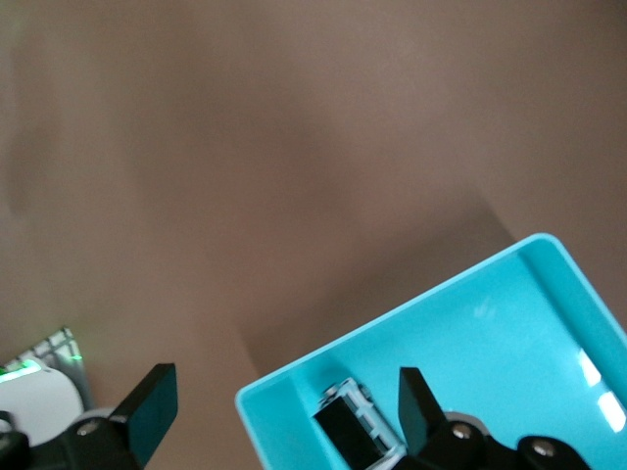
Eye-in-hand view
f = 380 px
[request] The bin @ (548, 305): more than 690 mm from the lens or not?
[reply] nope
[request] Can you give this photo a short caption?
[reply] A robot gripper hovers near a bright turquoise container with a small black-and-white object inside.
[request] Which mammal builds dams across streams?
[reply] The beaver
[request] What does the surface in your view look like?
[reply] A plain brownish surface
[request] Are the camera and the spot at pixel (13, 198) separated by more than 1000 mm?
[reply] nope
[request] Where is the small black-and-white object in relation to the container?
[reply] The small black-and-white object is inside the turquoise container.
